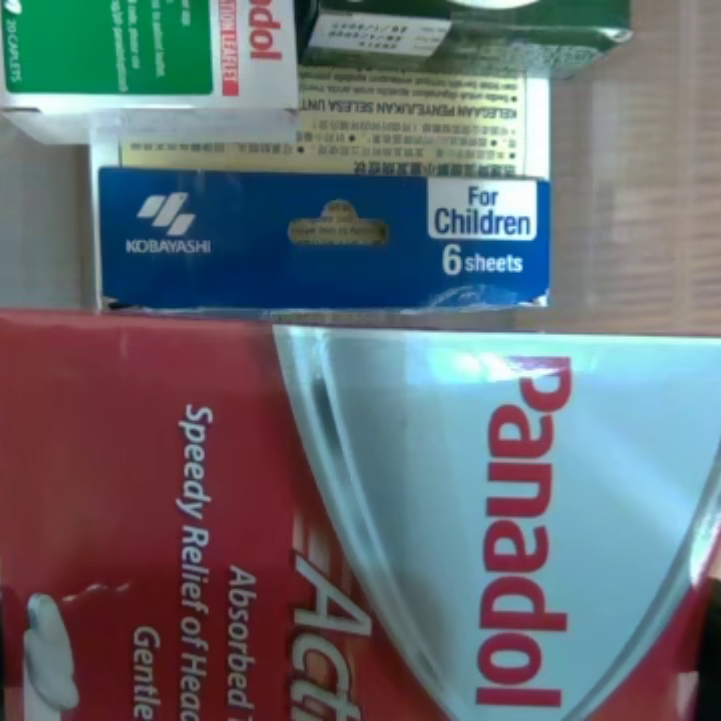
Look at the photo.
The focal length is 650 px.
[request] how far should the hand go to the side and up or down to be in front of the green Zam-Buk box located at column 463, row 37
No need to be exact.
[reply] 25 millimetres right; 74 millimetres up.
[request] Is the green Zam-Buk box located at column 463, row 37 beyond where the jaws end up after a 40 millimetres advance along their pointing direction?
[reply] Yes.
